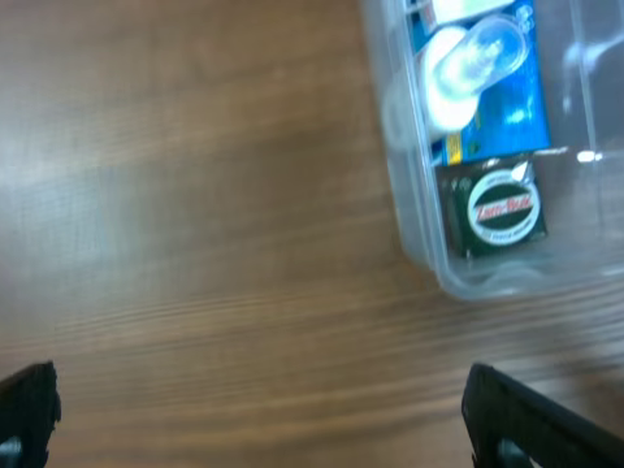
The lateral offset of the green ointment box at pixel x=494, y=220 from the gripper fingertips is 177 mm to the right.
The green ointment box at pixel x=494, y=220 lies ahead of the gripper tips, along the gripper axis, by 225 mm.
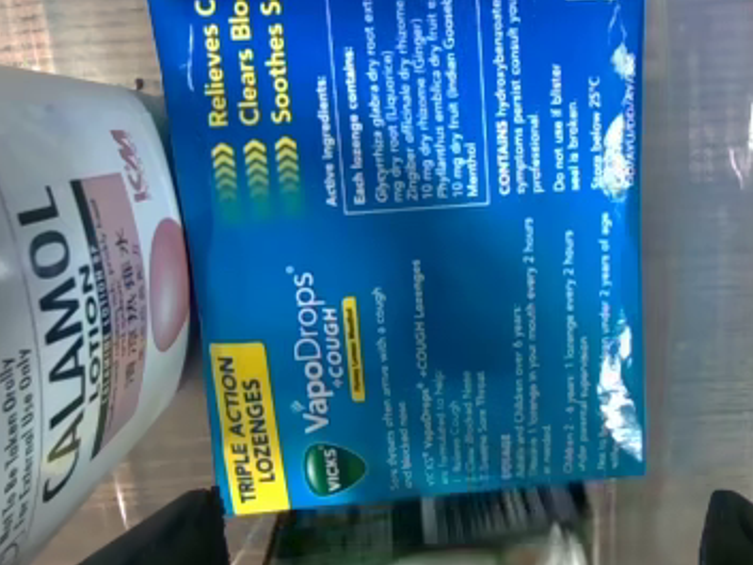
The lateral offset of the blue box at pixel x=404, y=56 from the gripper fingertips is 10 mm to the left.
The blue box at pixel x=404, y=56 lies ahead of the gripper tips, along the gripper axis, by 43 mm.
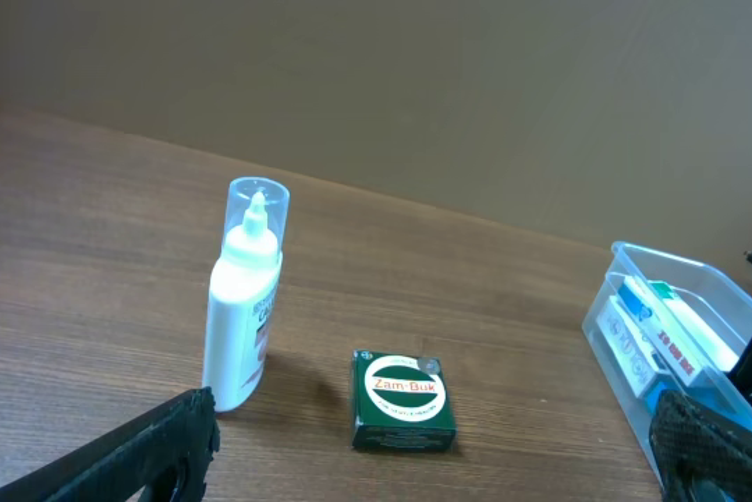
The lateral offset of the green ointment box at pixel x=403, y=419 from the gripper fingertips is 21 mm to the left.
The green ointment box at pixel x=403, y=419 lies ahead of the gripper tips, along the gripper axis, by 135 mm.
